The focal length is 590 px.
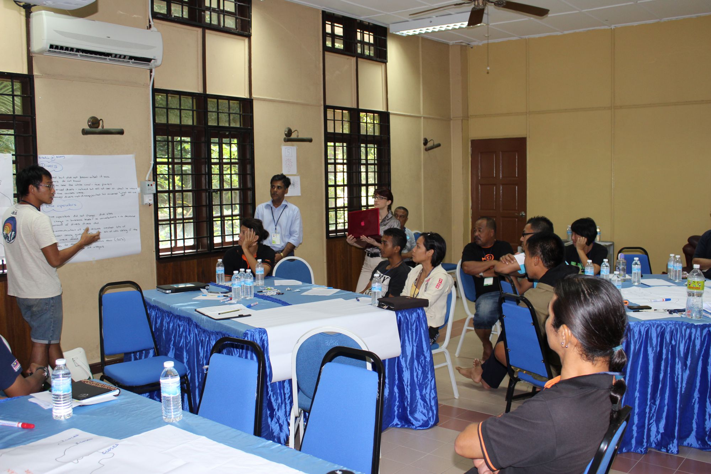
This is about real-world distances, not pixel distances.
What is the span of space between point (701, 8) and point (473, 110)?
345 centimetres

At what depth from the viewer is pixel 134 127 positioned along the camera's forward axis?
5535 mm

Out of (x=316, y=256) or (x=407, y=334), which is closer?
(x=407, y=334)

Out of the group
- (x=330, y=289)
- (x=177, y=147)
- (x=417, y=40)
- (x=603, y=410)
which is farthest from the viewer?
(x=417, y=40)

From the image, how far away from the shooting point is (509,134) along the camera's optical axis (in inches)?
375

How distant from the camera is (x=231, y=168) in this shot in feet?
21.3

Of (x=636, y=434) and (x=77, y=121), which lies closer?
(x=636, y=434)

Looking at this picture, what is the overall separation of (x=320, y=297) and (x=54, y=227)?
245 centimetres

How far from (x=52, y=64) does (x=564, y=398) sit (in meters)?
4.88

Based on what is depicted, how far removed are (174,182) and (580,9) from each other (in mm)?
5526

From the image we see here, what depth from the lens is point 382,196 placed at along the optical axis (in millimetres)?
6934

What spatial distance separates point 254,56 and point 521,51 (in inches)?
184

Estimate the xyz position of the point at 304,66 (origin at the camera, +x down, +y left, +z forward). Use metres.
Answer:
(-2.07, 0.62, 7.16)

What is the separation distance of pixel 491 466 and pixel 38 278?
12.5 ft

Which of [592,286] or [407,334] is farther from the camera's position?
[407,334]

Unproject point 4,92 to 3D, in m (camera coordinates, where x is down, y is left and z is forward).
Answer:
(-1.16, 2.81, 4.72)

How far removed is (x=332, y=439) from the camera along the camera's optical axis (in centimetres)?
215

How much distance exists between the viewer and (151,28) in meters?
5.56

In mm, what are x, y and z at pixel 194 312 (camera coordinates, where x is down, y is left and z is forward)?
(493, 1056, 3877)

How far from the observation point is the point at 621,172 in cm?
861

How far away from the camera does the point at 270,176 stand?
682 cm

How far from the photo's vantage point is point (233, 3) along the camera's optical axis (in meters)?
6.35

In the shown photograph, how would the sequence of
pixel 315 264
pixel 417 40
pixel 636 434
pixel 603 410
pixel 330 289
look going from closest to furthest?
pixel 603 410 < pixel 636 434 < pixel 330 289 < pixel 315 264 < pixel 417 40
